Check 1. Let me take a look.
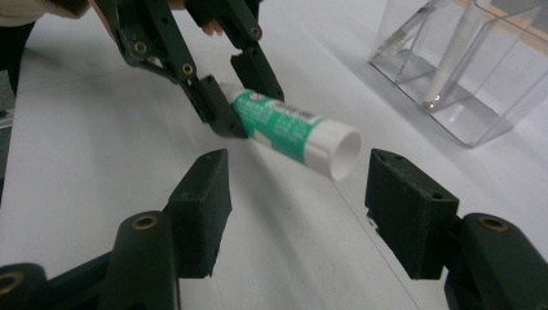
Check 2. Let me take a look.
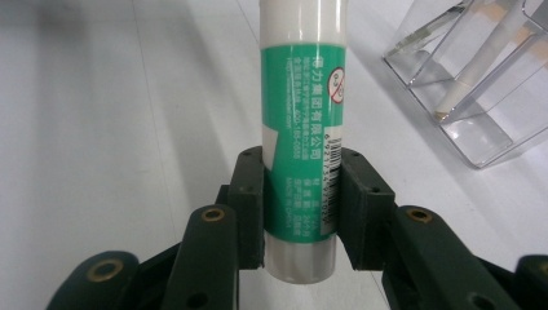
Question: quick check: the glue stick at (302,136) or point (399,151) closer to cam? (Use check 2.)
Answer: That would be the glue stick at (302,136).

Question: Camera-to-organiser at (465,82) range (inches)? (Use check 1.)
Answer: Roughly 7.7 inches.

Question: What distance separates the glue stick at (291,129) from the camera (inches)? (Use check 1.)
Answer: It's roughly 5.1 inches from the lens.

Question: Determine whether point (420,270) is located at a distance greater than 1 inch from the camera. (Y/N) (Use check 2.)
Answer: Y

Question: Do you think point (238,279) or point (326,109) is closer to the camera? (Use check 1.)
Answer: Point (238,279), it seems.

